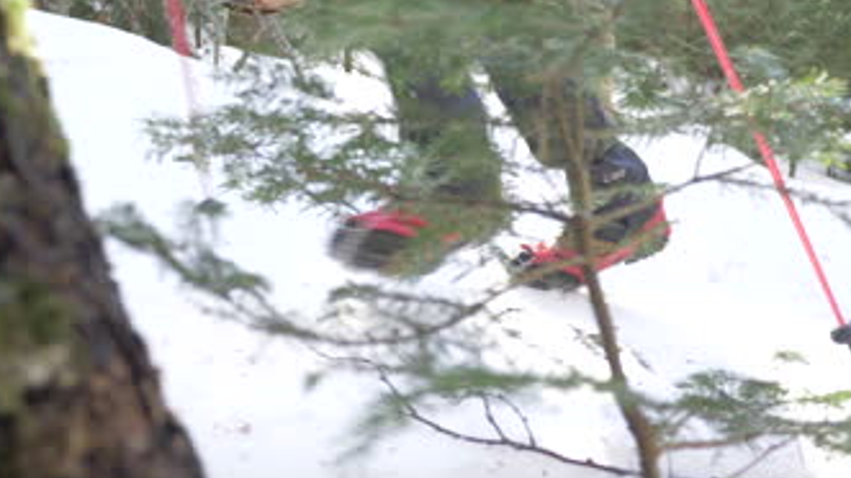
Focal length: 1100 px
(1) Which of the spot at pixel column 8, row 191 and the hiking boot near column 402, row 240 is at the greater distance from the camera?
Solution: the hiking boot near column 402, row 240
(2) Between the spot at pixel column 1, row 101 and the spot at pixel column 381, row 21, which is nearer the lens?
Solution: the spot at pixel column 1, row 101
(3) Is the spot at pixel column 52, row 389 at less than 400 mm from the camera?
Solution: no
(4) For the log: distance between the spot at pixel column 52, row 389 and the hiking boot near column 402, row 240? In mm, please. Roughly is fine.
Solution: 967 mm
